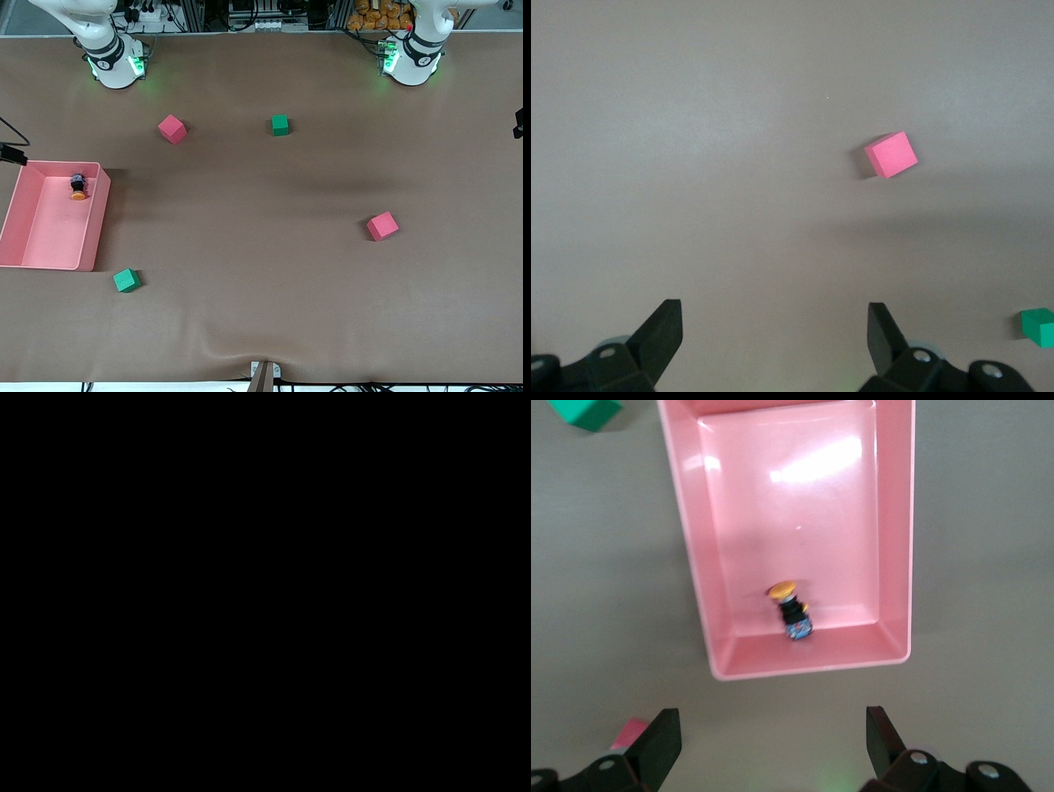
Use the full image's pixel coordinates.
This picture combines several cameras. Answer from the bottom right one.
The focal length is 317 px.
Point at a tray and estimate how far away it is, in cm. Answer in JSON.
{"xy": [894, 522], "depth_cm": 37.0}
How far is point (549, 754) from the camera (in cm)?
54.0
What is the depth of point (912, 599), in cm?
46.4
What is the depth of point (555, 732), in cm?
52.6
